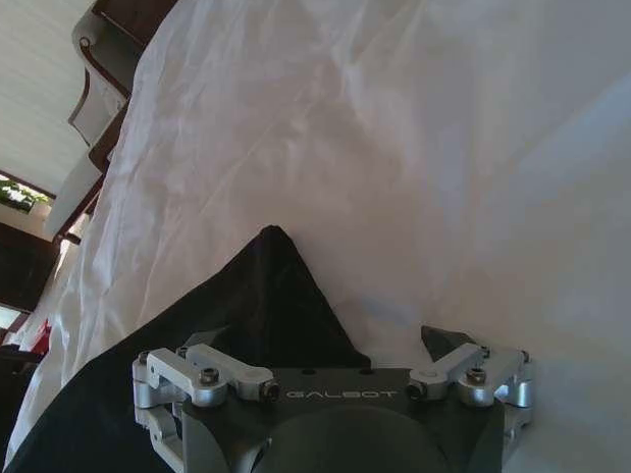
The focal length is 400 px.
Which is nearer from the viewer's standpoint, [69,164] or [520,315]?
[520,315]

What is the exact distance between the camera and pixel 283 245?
27.6cm

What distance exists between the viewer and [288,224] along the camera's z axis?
313 millimetres

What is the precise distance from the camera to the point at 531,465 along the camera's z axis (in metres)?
0.139

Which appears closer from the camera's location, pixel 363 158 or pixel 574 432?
pixel 574 432

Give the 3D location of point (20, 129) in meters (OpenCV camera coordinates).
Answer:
(-2.724, -0.986, 3.627)

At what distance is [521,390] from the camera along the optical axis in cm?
14.1

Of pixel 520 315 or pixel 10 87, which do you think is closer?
pixel 520 315

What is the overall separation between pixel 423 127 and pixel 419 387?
0.579 ft

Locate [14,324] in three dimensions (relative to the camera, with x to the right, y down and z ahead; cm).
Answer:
(-336.0, 98.7, 435.0)

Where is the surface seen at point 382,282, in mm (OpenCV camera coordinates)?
(38, 26, 227)

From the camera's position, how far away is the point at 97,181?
3240 millimetres

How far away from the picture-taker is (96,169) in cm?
323.3

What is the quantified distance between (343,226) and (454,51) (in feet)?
0.429

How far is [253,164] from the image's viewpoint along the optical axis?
40.2 cm

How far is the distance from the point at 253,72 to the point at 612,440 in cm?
51.0

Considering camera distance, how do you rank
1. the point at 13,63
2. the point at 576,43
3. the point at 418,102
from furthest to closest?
the point at 13,63
the point at 418,102
the point at 576,43

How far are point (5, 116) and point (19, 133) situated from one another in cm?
16.9

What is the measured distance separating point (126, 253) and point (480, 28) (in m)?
0.488

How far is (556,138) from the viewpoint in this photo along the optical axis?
0.599ft

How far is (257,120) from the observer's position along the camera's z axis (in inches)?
17.82

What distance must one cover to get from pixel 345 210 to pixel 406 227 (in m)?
0.057

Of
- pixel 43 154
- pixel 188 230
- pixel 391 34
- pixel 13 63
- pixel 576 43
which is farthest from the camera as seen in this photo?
pixel 43 154
